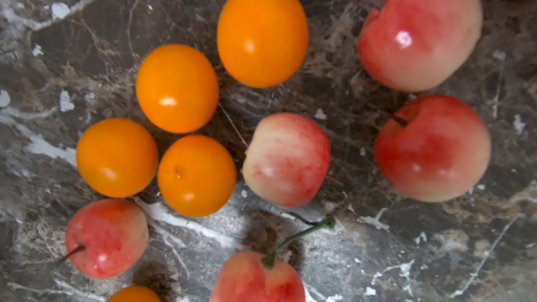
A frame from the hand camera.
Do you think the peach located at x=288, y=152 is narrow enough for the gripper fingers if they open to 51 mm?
yes
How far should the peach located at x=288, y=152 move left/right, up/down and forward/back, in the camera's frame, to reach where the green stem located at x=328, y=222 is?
24 mm to the right / 29 mm down / 38 mm forward
